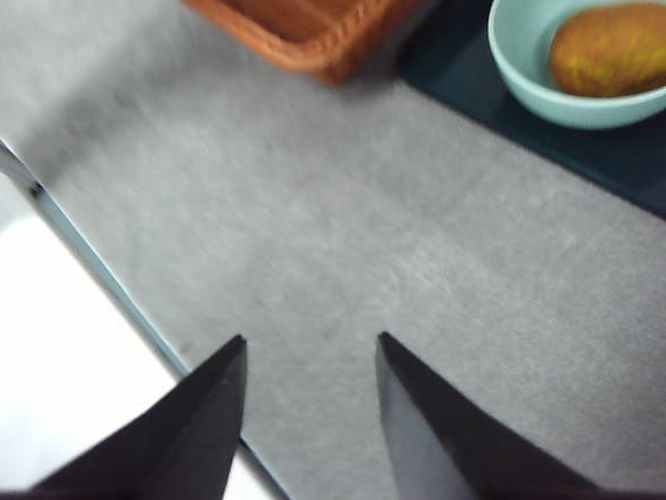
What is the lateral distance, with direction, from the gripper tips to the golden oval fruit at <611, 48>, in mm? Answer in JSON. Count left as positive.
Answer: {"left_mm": -164}
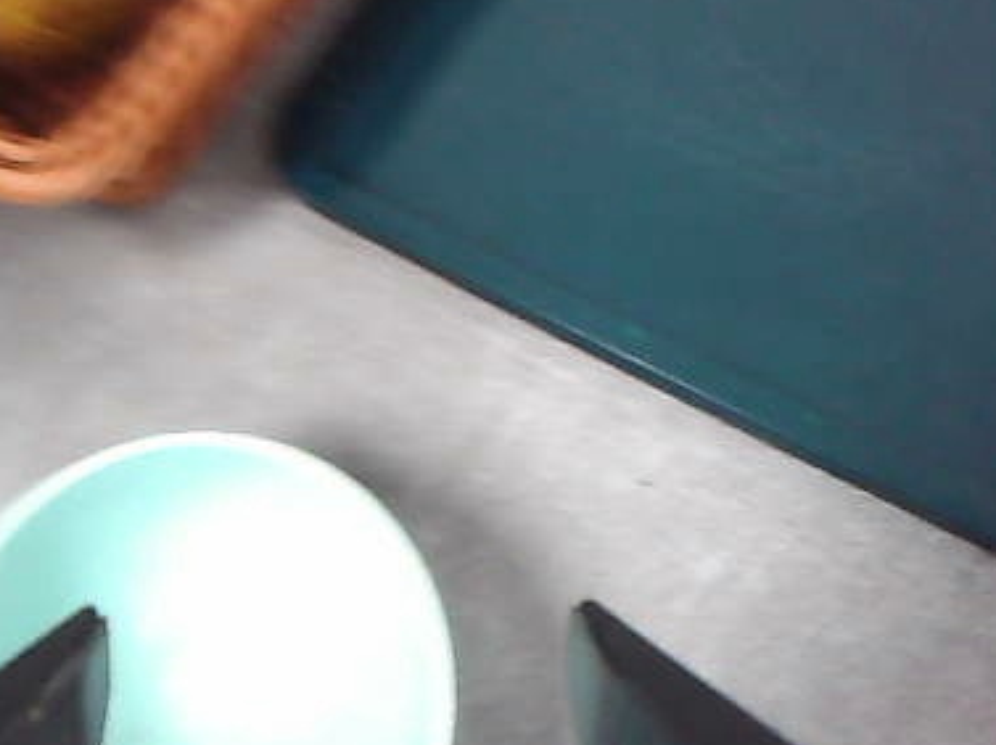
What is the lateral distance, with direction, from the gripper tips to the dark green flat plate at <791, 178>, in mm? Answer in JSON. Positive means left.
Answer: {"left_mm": -124}
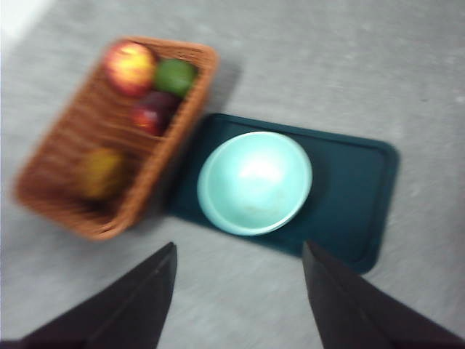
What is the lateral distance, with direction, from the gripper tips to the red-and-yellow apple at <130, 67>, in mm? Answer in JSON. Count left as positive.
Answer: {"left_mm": 157}
